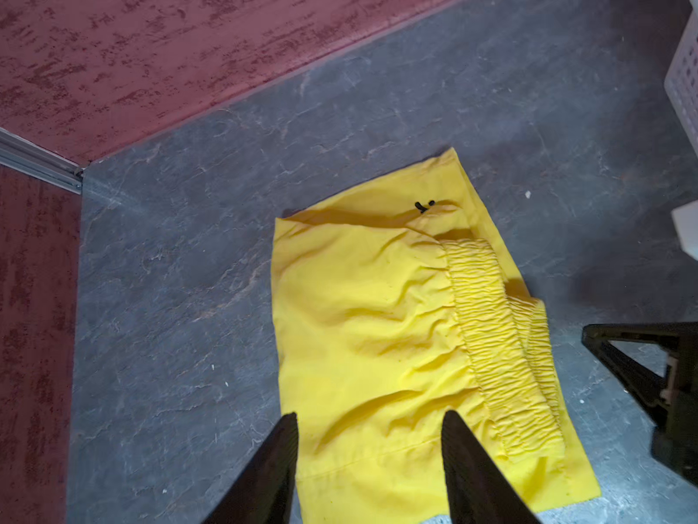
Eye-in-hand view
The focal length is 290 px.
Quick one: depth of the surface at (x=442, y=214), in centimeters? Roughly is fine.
31
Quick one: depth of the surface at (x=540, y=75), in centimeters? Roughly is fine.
33
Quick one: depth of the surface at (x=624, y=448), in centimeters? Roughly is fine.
24
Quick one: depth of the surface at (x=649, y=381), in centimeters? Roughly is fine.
19
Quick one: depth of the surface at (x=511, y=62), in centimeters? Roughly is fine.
35
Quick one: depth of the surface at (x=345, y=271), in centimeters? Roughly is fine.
31
